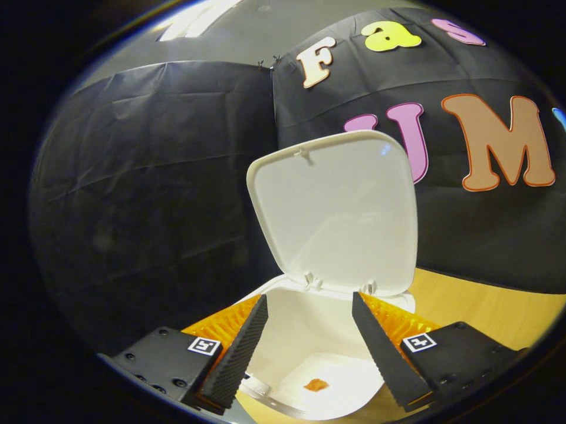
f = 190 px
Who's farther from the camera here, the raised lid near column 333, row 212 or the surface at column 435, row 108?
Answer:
The surface at column 435, row 108 is the more distant one.
